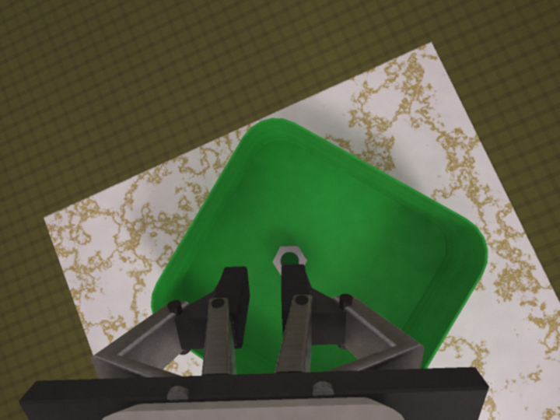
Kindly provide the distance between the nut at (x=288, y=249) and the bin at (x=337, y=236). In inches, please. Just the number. 2.3
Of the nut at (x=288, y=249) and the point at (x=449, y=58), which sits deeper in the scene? point at (x=449, y=58)
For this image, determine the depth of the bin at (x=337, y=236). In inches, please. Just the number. 12.3
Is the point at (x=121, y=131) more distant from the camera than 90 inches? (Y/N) N
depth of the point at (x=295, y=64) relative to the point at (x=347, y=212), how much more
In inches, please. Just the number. 32.0
